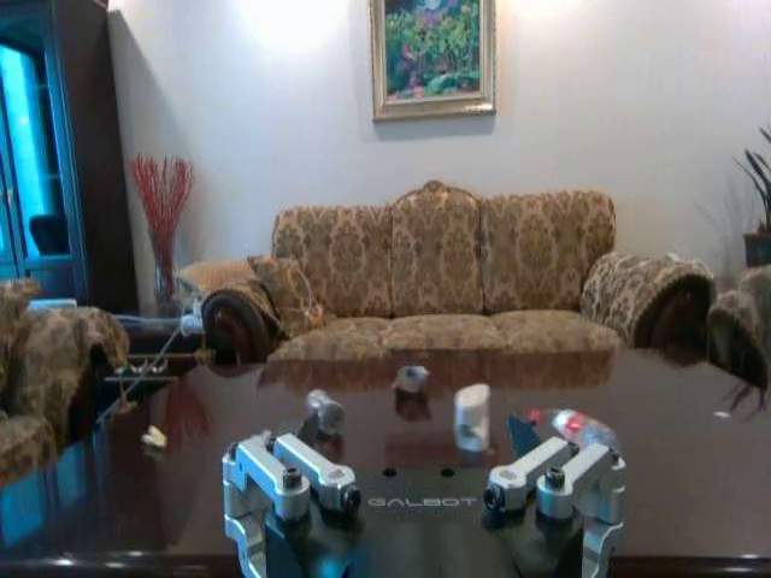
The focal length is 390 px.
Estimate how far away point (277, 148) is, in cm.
261.6
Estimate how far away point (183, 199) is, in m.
2.648
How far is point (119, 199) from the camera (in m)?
2.655
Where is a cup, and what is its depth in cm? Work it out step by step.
Location: (471, 416)
Endpoints: (454, 417), (488, 417)
Apparent size = 488 − 454 = 34 px
Actual size ≈ 6.8 cm
Distance = focal length × actual size / apparent size = 390 × 6.8 / 34 = 78.0 cm
